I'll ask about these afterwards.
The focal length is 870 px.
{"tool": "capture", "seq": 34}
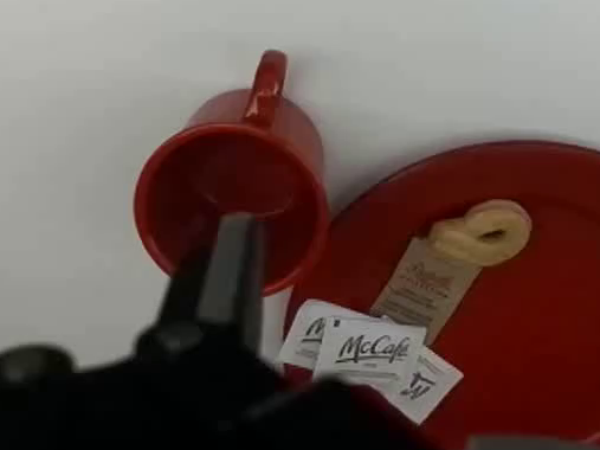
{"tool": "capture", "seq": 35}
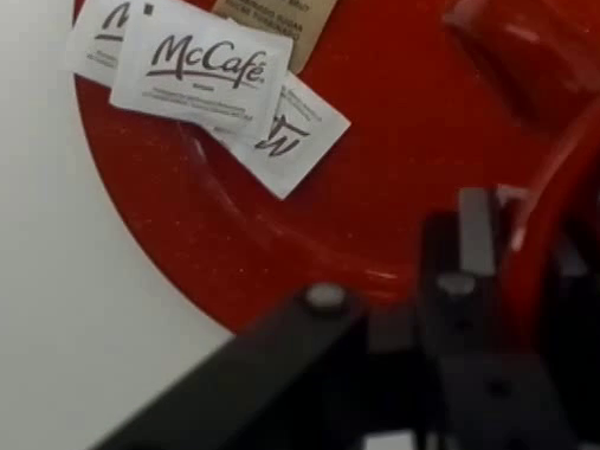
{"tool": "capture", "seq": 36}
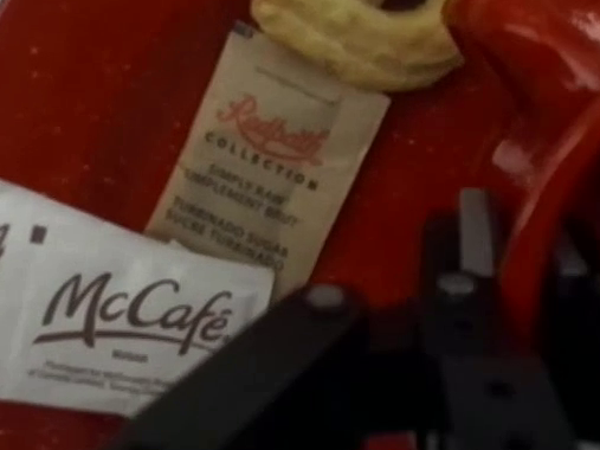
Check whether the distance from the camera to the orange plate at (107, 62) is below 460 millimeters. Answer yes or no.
Yes

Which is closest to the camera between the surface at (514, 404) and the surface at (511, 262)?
The surface at (514, 404)

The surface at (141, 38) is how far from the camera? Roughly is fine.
207 millimeters

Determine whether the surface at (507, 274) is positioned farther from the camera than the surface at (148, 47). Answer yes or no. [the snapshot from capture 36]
No

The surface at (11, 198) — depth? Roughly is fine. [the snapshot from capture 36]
213 millimeters

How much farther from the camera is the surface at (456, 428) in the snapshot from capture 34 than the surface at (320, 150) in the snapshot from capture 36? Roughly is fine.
333 millimeters

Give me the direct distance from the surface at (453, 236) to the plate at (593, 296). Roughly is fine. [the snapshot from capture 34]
93 millimeters

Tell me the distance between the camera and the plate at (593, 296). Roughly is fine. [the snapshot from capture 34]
493 millimeters

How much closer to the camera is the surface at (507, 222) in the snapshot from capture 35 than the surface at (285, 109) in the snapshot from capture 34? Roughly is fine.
280 millimeters

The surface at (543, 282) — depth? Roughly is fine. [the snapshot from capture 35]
139 millimeters

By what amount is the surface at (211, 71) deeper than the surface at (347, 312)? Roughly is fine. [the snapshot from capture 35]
219 millimeters

